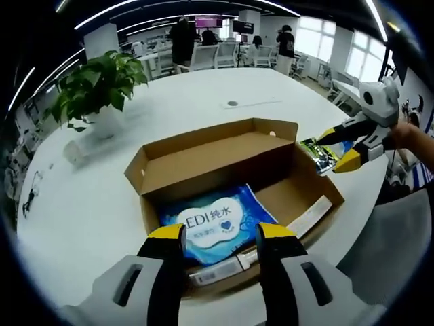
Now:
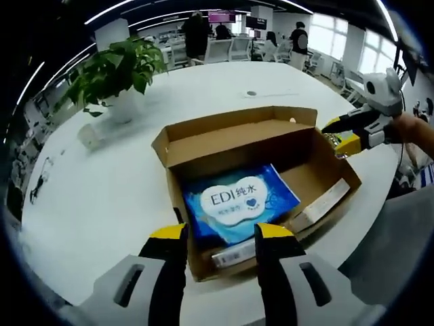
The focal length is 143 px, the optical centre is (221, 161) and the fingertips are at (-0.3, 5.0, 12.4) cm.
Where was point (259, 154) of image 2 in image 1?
[236, 174]
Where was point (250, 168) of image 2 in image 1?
[227, 189]
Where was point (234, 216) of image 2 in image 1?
[209, 239]
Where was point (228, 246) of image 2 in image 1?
[204, 267]
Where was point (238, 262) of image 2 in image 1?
[214, 281]
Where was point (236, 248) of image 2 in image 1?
[212, 268]
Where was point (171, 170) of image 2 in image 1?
[144, 197]
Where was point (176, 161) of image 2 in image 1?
[150, 187]
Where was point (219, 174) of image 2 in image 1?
[195, 196]
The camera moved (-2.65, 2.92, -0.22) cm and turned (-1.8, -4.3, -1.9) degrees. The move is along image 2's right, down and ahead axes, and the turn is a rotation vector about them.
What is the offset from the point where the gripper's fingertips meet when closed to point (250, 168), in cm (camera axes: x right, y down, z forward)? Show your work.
Same point in image 1: (227, 189)
Lens distortion: small
Corrected for the turn = (227, 189) rotated by (1.8, 4.3, 1.9) degrees = (237, 185)
Shift in y = 185 - 168 = 17 px
Pixels from centre = 185 - 161 = 24 px
Depth = (focal length × move down - pixels from centre × move ahead) / shift = (143 × 2.92 - 24 × (-0.22)) / 17 = (417.56 - (-5.28)) / 17 = 422.84 / 17 = 24.9 cm
Right of the camera = (x - centre x) × depth / focal length = (250 - 221) × 24.9 / 143 = 5.0 cm
Down from the camera = (y - centre y) × depth / focal length = (168 - 161) × 24.9 / 143 = 1.2 cm
Offset = (right, down, depth) - fingertips = (5.0, 1.2, 24.9) - (-0.3, 5.0, 12.4) = (5.3, -3.8, 12.5) cm
Is that point where the fingertips would close? no
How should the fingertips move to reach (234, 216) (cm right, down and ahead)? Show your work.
Same point in image 1: (209, 239)
Lens distortion: too large to triangulate
Depth ≈ 20.0 cm
Right of the camera ≈ 1.9 cm
Down from the camera ≈ 8.2 cm
Offset = (right, down, depth) - fingertips = (1.9, 8.2, 20.0) - (-0.3, 5.0, 12.4) = (2.2, 3.2, 7.6) cm
Is that point where the fingertips would close? no
